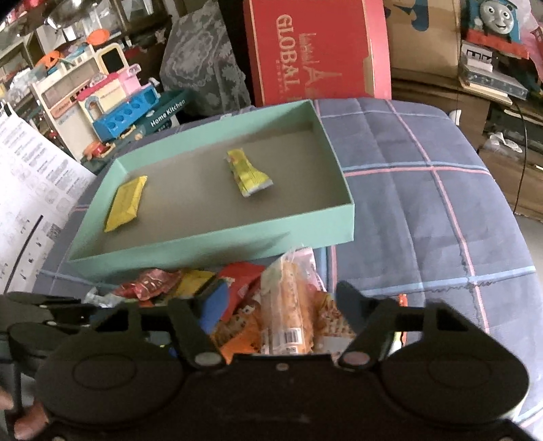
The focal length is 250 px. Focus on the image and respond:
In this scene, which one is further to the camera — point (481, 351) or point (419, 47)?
point (419, 47)

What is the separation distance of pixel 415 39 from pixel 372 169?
0.45 m

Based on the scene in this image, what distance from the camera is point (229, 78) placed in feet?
2.77

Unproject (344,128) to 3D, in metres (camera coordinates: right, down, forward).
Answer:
(0.108, -0.163, 0.399)

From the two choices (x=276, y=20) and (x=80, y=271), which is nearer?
(x=80, y=271)

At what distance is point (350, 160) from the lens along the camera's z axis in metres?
0.34

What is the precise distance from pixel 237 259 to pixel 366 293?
0.457 ft

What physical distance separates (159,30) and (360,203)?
1394 millimetres

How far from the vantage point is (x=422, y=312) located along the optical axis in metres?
0.07

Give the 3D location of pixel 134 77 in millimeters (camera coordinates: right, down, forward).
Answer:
(-612, -612, 792)

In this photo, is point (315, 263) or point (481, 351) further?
point (315, 263)

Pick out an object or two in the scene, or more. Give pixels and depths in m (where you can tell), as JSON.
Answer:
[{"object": "flat yellow packet", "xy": [125, 203], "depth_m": 0.358}, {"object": "printed sheet", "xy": [30, 189]}, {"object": "mint-green tray", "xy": [210, 244], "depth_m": 0.246}, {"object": "toy kitchen", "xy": [112, 98], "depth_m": 0.737}, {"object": "red box", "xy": [315, 51], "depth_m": 0.477}, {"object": "yellow-green stick pack", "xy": [249, 173], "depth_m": 0.318}]

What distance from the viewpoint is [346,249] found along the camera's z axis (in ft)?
0.85

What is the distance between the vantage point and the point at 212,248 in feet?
0.82

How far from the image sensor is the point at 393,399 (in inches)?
1.56

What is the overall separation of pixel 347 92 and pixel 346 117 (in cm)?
14.7

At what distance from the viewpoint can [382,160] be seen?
32.8cm

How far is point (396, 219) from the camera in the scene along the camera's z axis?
0.868 ft
